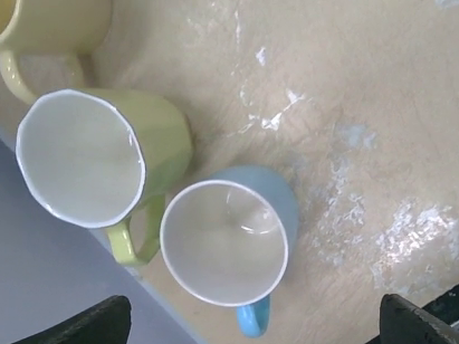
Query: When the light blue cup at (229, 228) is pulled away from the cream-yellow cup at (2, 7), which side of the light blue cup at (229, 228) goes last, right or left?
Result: Left.
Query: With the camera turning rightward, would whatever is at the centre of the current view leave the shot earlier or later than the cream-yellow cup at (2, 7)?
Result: Later.
